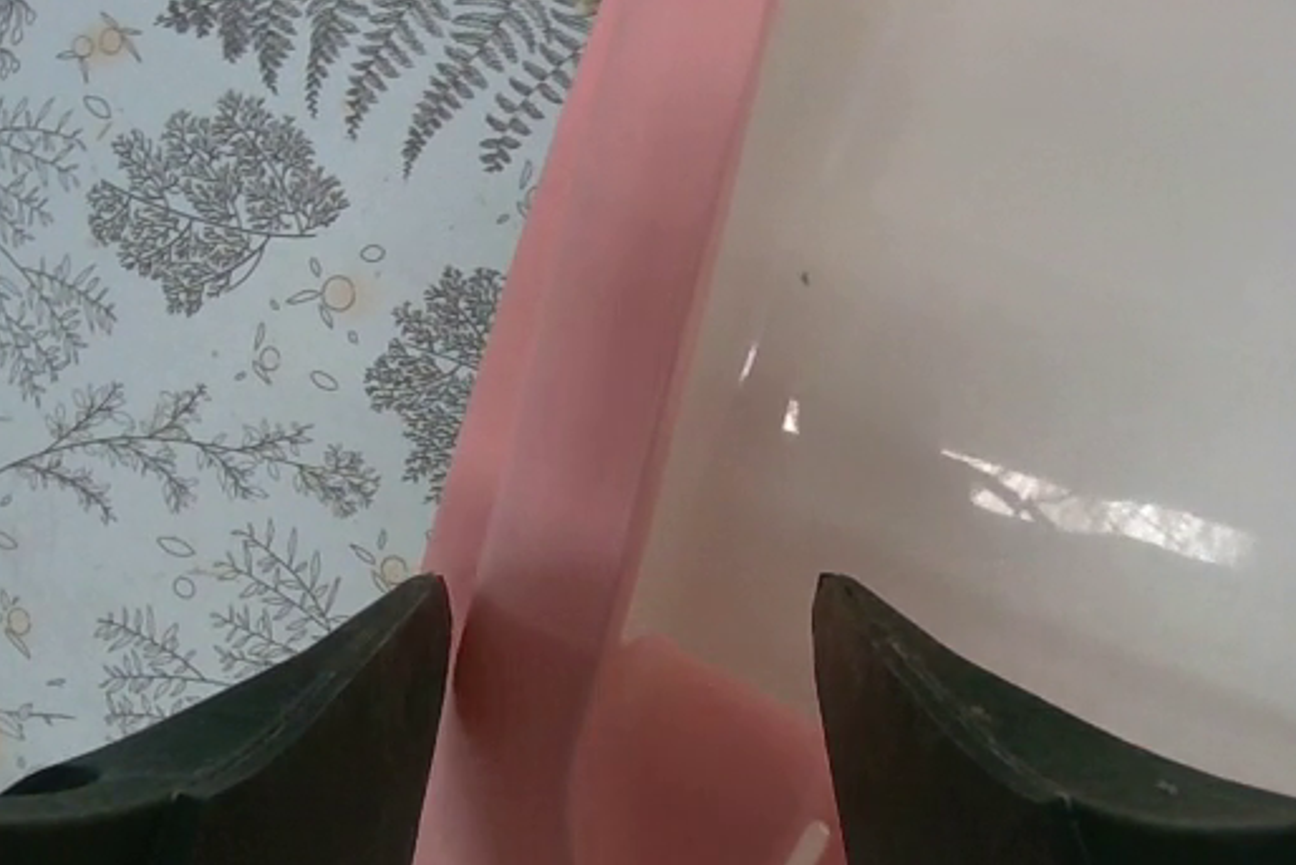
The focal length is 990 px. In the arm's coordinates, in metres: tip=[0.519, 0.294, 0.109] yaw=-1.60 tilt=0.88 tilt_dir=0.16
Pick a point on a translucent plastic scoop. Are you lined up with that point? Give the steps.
Translucent plastic scoop: at (1037, 334)
Where the gripper would land if lowered straight down: (629, 599)
Offset right in the picture ≈ 0.071 m
Offset up in the picture ≈ 0.048 m
Picture right, in the arm's axes = (cos(yaw), sin(yaw)) = (cos(-1.60), sin(-1.60)) = (-0.029, -1.000)
Picture up, in the arm's axes = (-sin(yaw), cos(yaw)) = (1.000, -0.029)
Move = offset right × picture right + offset up × picture up = 0.071 × (-0.029, -1.000) + 0.048 × (1.000, -0.029) = (0.046, -0.072) m
Target = tip + move = (0.519, 0.294) + (0.046, -0.072) = (0.565, 0.222) m
Distance to move = √(0.046² + (-0.072)²) = 0.085 m
Lined up (within 0.02 m)? 0.085 ≥ 0.02, so no
